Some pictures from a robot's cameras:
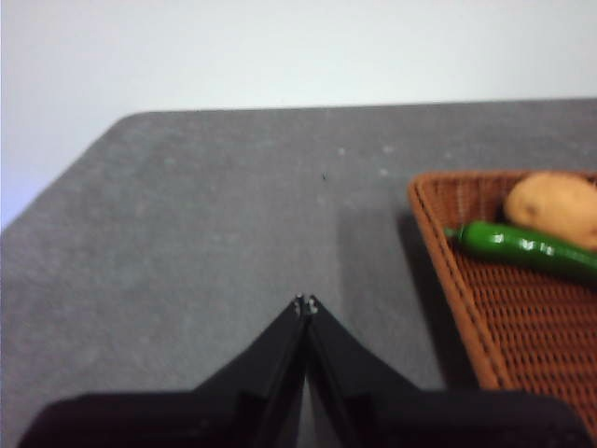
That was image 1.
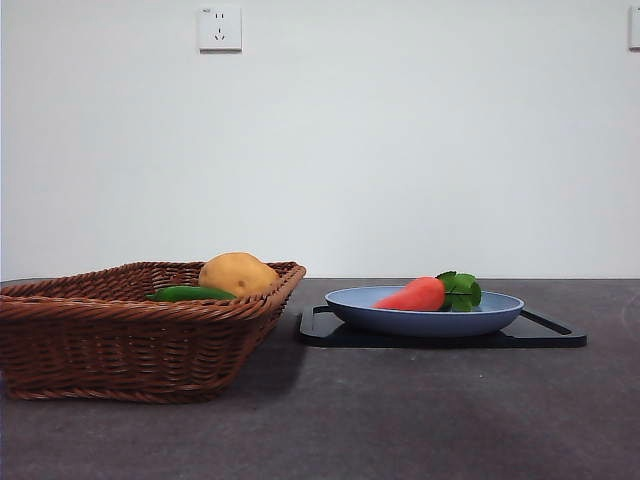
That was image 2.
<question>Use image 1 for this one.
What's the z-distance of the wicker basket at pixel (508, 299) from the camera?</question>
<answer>The depth is 0.332 meters.</answer>
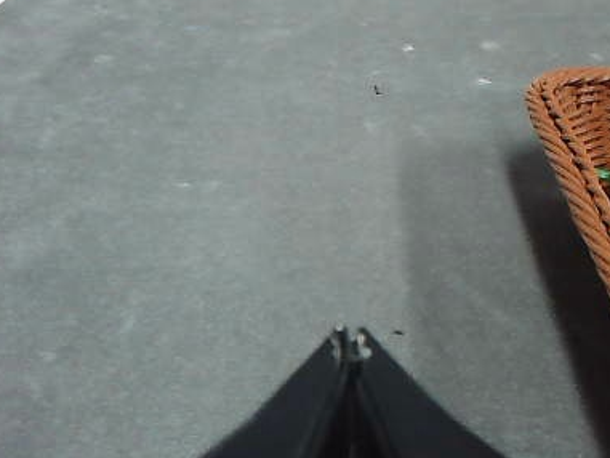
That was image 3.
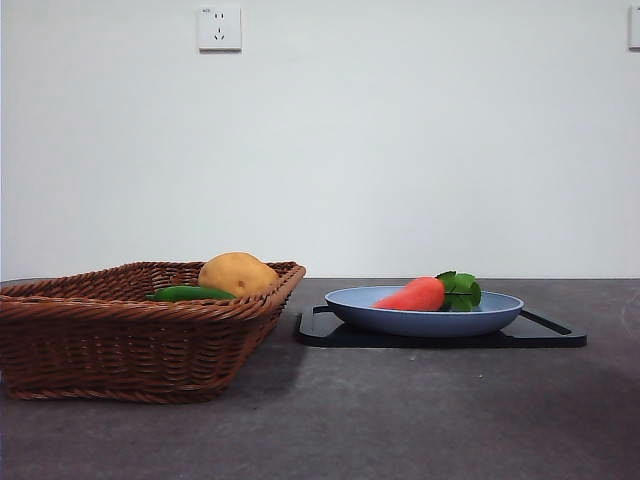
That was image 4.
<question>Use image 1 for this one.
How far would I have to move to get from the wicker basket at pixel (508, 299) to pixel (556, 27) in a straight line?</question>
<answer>0.598 meters</answer>
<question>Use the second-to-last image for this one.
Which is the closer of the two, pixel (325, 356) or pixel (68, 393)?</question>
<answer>It looks like pixel (325, 356) is nearer.</answer>
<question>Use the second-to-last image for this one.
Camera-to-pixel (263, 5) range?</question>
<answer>Depth: 0.674 meters.</answer>
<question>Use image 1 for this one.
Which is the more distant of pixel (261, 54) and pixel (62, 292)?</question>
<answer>Pixel (261, 54) is the more distant one.</answer>
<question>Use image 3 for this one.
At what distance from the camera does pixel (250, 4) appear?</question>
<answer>Estimated at 0.680 meters.</answer>
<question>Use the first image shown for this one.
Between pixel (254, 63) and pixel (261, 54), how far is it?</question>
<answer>It comes to 0.020 meters.</answer>
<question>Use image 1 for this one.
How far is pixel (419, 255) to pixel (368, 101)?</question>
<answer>Roughly 0.448 meters.</answer>
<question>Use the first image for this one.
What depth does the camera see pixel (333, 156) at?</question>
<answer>The depth is 0.588 meters.</answer>
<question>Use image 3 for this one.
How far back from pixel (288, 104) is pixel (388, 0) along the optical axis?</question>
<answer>Close to 0.180 meters.</answer>
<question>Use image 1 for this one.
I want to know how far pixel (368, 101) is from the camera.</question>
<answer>The camera is 0.767 meters from pixel (368, 101).</answer>
